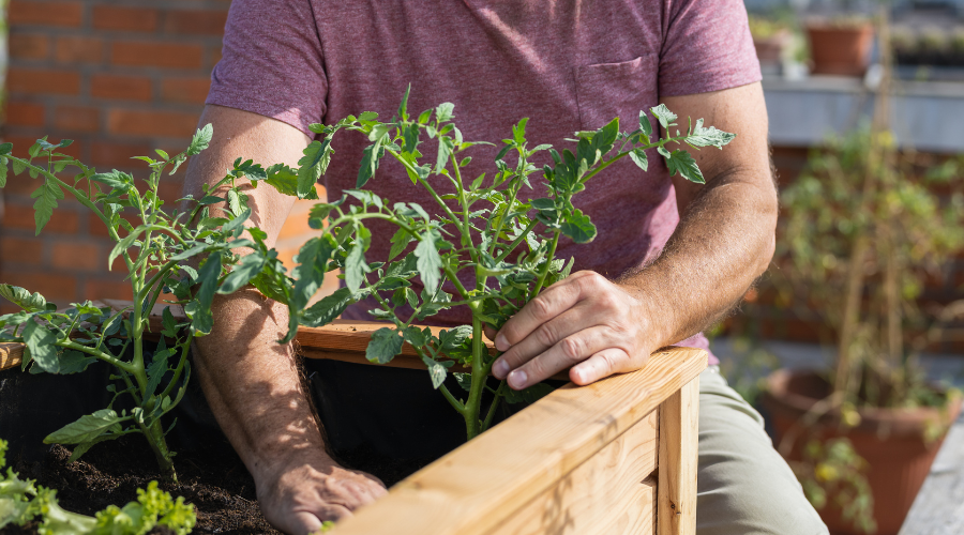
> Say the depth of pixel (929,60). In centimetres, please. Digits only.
427.3
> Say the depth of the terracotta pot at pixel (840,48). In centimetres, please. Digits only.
415.9
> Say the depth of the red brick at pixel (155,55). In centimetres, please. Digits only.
302.7
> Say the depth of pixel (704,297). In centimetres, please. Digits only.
176.5
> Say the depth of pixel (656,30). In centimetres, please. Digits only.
207.6
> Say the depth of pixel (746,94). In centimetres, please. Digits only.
207.4
